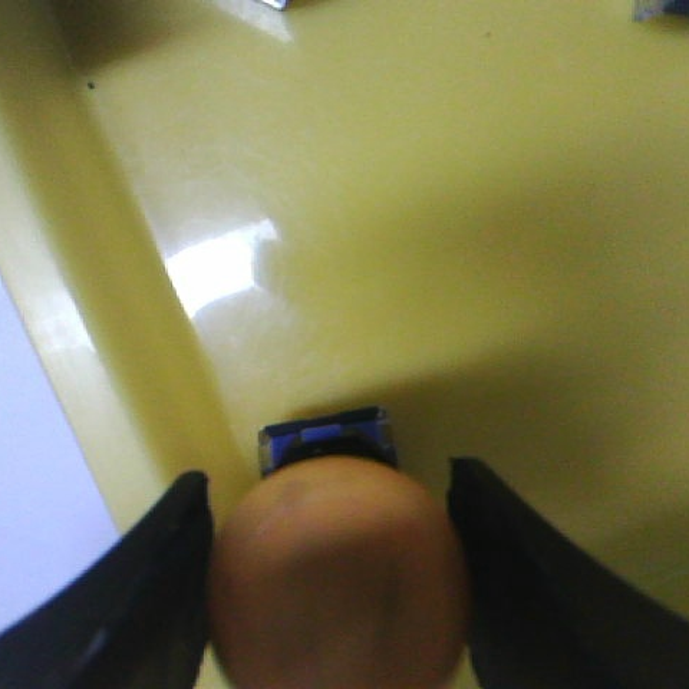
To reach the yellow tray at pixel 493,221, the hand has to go right.
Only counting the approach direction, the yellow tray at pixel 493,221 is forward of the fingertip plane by 0.068 meters.
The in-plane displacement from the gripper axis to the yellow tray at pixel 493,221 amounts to 0.036 meters to the right and 0.036 meters up.
